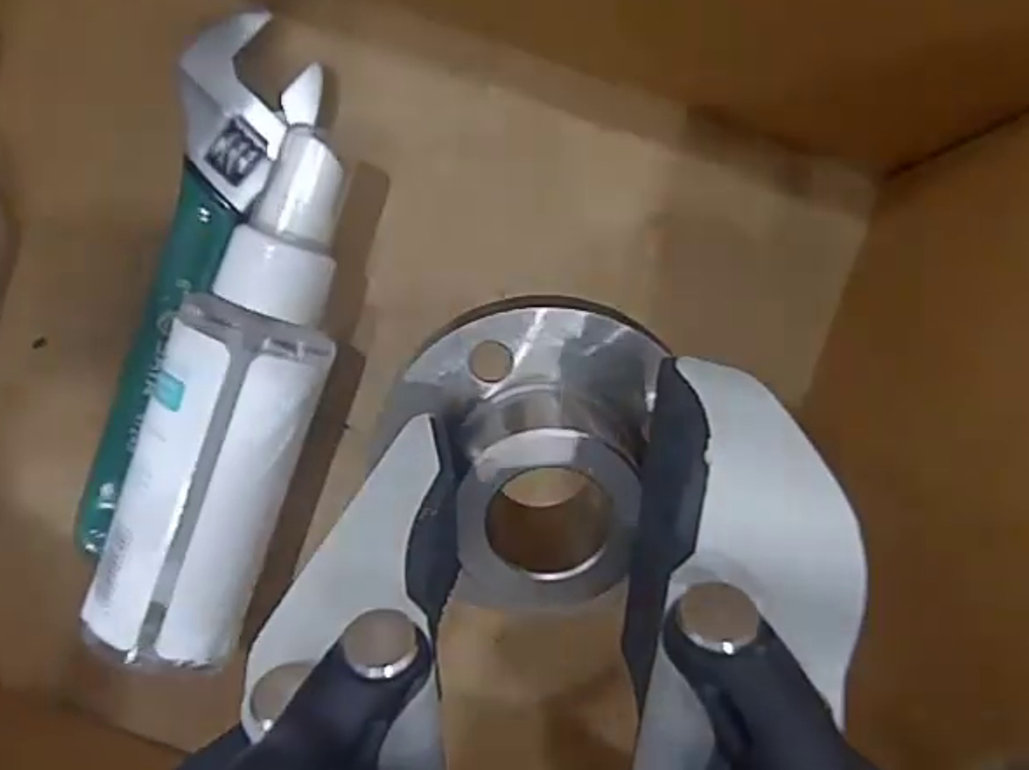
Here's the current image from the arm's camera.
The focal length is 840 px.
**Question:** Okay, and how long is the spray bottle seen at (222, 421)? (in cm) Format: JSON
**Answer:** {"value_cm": 13.9}

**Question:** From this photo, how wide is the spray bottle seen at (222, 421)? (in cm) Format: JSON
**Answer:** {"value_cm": 3.8}

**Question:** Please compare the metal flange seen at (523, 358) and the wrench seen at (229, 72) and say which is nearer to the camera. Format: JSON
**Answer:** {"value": "metal flange"}

